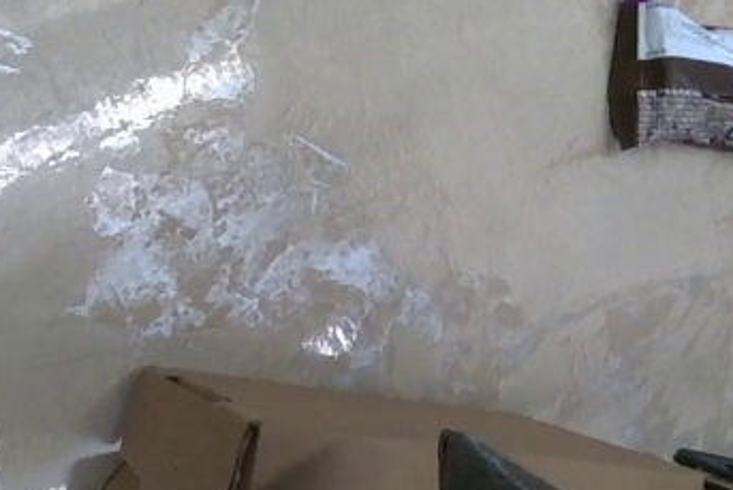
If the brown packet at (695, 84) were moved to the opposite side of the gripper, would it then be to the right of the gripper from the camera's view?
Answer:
no
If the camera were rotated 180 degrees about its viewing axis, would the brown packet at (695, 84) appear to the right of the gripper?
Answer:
no
